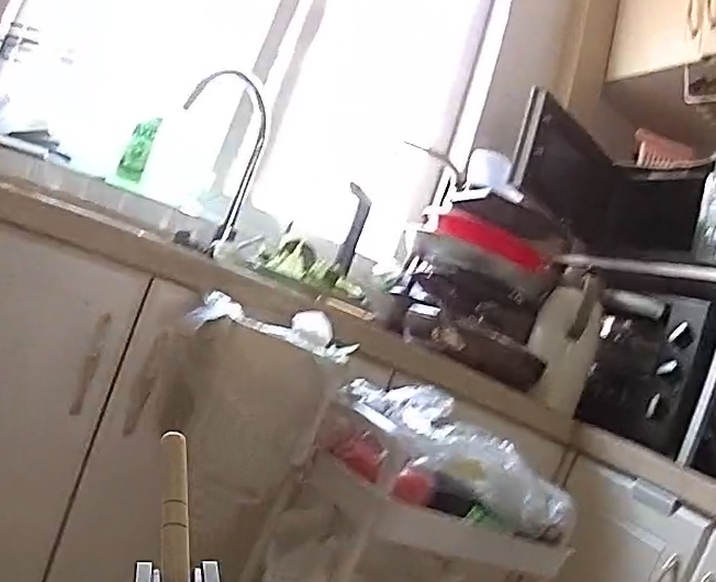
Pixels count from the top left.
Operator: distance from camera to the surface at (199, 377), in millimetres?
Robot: 777
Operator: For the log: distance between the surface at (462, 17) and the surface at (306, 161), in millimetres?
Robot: 641
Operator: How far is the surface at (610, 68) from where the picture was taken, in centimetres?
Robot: 169.7
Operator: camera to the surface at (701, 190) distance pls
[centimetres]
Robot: 136.7
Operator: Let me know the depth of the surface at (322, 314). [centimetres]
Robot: 91.8
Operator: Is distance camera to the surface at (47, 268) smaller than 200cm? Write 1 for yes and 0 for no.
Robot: 1
